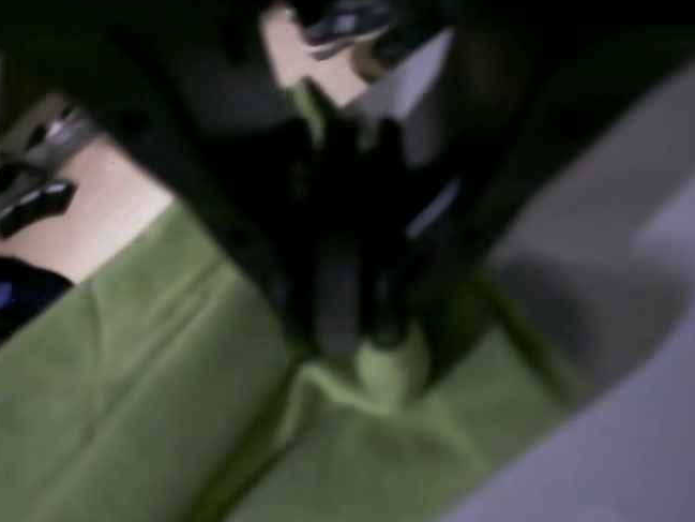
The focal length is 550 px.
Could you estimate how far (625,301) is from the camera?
12.8 centimetres

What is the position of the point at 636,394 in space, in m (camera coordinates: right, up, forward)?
(0.061, -0.029, 0.118)

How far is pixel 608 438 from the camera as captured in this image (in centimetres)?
11.7

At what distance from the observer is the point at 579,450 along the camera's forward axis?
11.9cm

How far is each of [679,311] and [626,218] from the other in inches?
1.04

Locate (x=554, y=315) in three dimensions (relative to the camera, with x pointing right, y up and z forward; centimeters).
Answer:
(5.0, -1.4, 13.3)

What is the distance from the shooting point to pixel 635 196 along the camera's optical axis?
0.454 ft

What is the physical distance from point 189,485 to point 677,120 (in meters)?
0.162

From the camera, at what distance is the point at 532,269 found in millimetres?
141

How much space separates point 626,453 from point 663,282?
0.039m

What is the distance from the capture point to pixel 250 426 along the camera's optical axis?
158mm

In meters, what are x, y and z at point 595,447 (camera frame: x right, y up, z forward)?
(0.052, -0.040, 0.118)

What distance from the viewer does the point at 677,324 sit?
0.121m

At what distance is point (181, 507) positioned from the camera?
0.157 m

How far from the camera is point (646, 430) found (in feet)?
0.377
